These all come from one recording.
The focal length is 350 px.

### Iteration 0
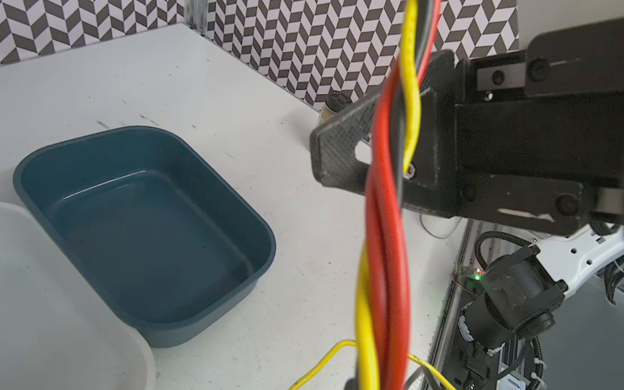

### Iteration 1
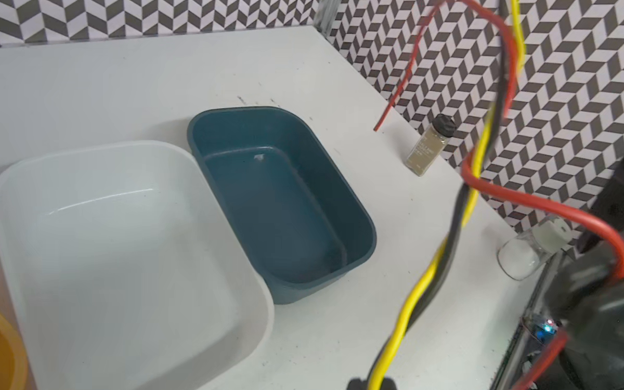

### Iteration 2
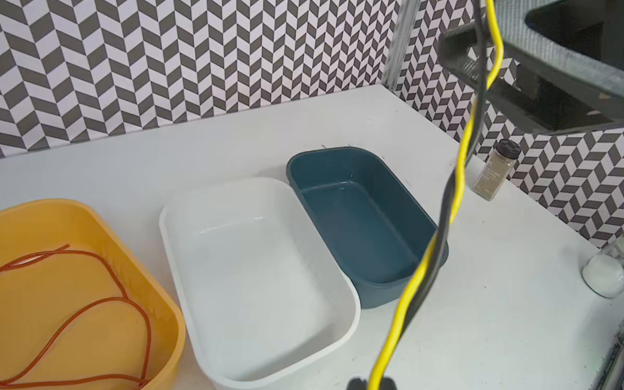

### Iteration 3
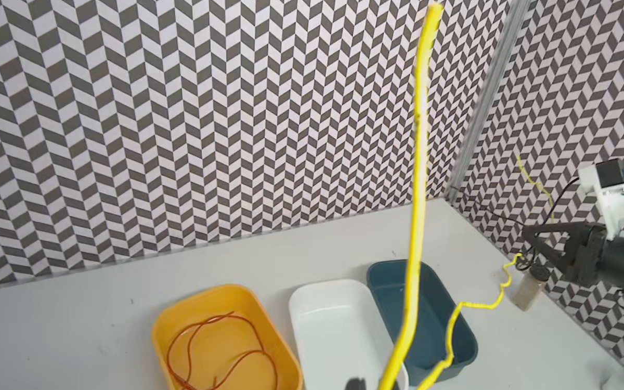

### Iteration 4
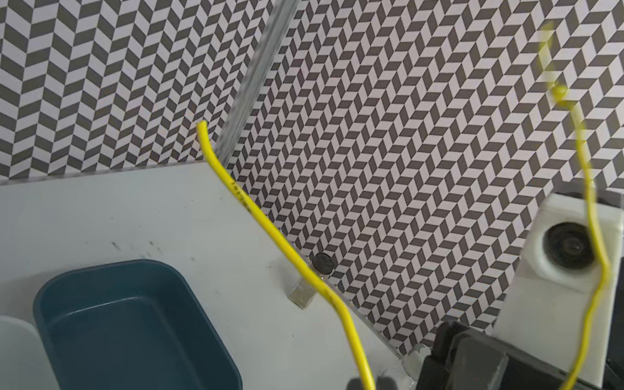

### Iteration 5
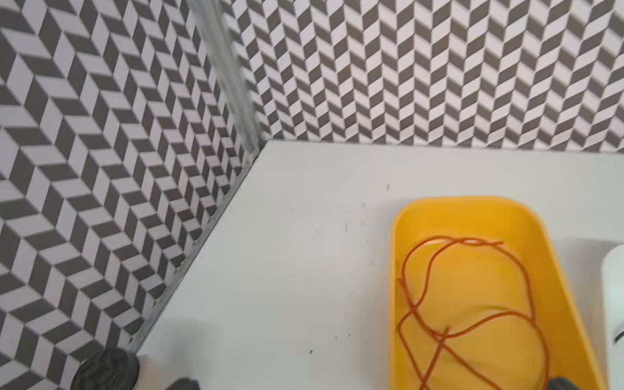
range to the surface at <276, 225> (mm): 496
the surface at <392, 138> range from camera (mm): 601
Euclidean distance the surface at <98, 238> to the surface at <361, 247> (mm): 304
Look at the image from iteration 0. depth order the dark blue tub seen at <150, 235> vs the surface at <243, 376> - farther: dark blue tub seen at <150, 235>
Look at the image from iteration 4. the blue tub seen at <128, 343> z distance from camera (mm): 527
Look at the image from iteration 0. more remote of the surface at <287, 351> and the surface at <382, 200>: surface at <287, 351>
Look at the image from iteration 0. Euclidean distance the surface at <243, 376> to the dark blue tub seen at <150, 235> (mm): 203
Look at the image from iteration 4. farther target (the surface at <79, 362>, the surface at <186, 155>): surface at <186, 155>
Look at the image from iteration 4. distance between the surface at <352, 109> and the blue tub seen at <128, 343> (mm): 549
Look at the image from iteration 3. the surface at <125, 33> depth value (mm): 563
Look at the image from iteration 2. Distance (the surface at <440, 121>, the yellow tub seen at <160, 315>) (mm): 732
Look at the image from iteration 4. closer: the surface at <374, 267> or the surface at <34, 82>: surface at <34, 82>
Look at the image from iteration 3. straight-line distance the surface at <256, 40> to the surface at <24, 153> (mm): 391
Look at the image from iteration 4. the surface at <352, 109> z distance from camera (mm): 749
